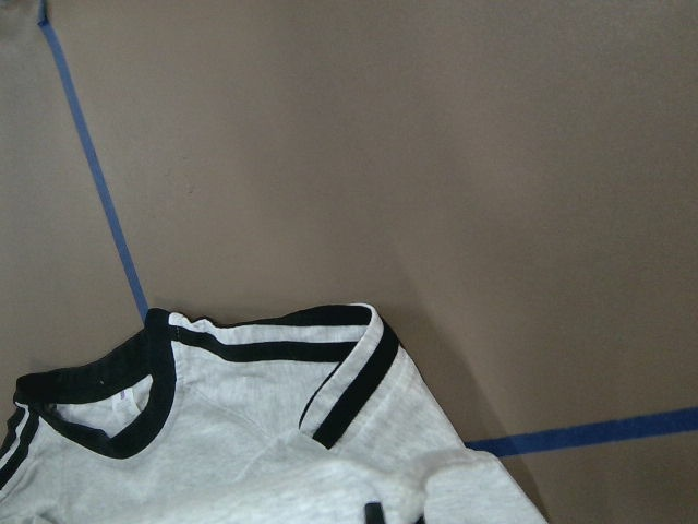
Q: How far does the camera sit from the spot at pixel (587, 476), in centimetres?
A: 23
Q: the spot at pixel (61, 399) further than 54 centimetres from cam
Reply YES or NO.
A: NO
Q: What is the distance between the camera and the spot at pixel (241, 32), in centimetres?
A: 28
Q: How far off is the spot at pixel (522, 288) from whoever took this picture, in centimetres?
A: 23
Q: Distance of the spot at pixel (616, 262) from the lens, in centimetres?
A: 21
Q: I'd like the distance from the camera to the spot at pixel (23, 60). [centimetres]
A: 37
